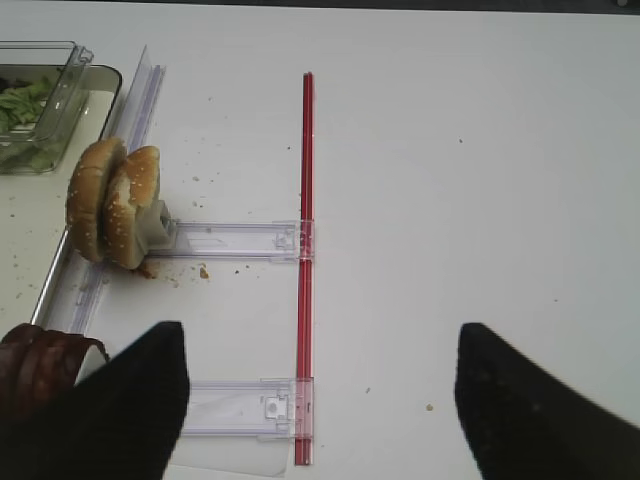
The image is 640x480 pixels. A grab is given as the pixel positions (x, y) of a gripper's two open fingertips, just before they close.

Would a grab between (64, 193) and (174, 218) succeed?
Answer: Yes

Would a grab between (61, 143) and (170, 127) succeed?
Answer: No

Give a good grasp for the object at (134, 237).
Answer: [[51, 210], [178, 183]]

